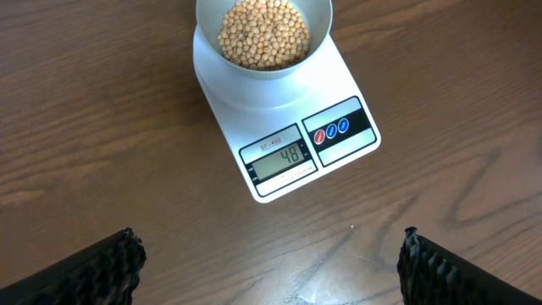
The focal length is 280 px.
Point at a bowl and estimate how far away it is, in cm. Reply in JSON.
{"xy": [320, 24], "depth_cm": 25.9}
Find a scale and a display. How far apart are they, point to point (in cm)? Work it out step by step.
Scale: pixel (296, 122), depth ≈ 28.9 cm
Display: pixel (286, 157), depth ≈ 28.7 cm
Gap across the image ≈ 3.8 cm
Depth gap = 28.9 - 28.7 = 0.2 cm
Distance = √(gap across the image² + depth gap²) = √(3.8² + 0.2²) = 3.8 cm
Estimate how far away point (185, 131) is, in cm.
30.3
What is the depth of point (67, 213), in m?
0.28
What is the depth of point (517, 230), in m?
0.30
